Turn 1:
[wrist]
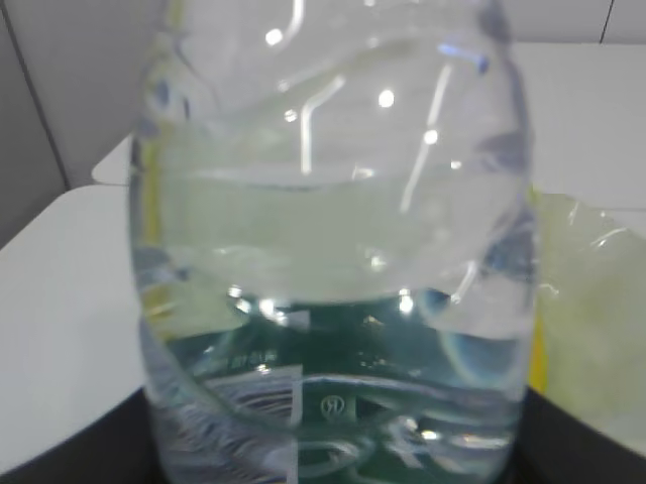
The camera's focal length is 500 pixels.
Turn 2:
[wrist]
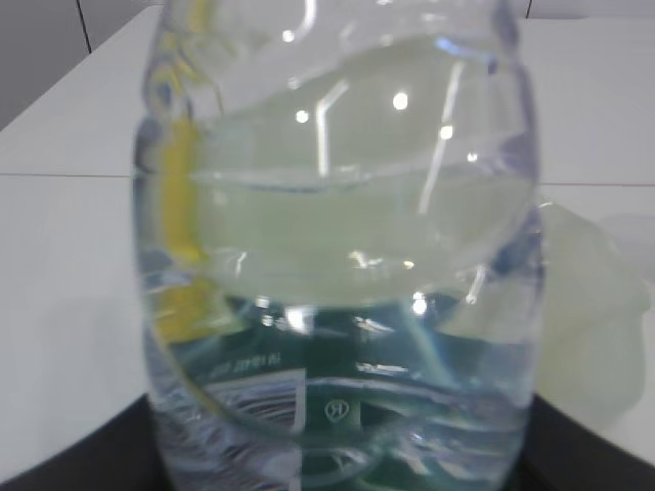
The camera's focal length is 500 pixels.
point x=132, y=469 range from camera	7 cm
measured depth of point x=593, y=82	63 cm
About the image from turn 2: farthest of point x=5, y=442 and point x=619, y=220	point x=619, y=220
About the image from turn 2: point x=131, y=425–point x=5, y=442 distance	21 cm
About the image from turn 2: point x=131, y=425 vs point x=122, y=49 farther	point x=122, y=49
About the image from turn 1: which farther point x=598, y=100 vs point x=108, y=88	point x=108, y=88
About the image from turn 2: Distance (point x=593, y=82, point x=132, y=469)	70 cm
